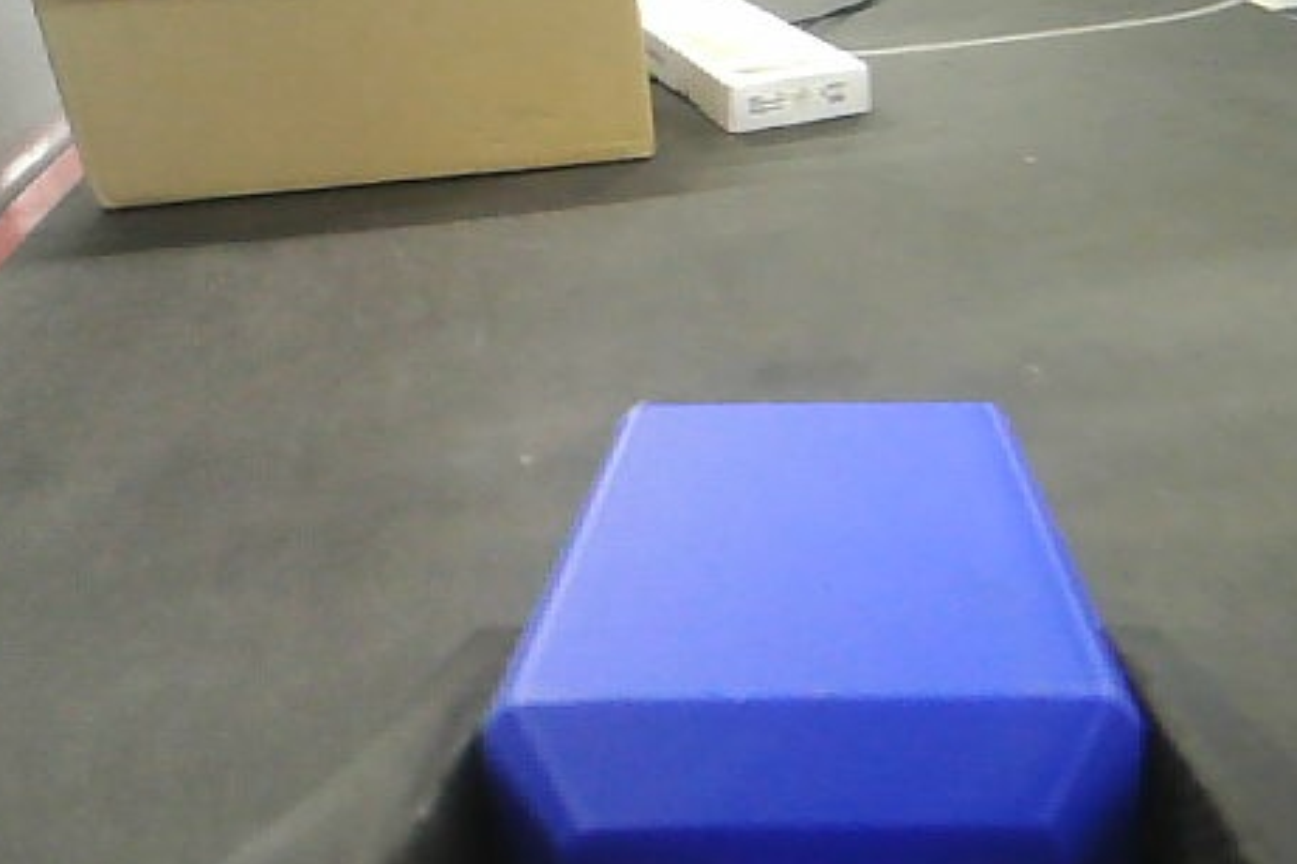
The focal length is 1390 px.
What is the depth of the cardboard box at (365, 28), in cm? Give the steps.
Real span: about 43.7 cm
Endpoints: (49, 51), (633, 9)
Span in pixels = sqrt((633 - 49)^2 + (51 - 9)^2) = 586 px
Depth = focal length * real span / span in pixels = 1390 * 43.7 / 586 = 103.7 cm
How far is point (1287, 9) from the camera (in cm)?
166.4
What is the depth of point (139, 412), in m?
0.769
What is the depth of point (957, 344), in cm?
79.4
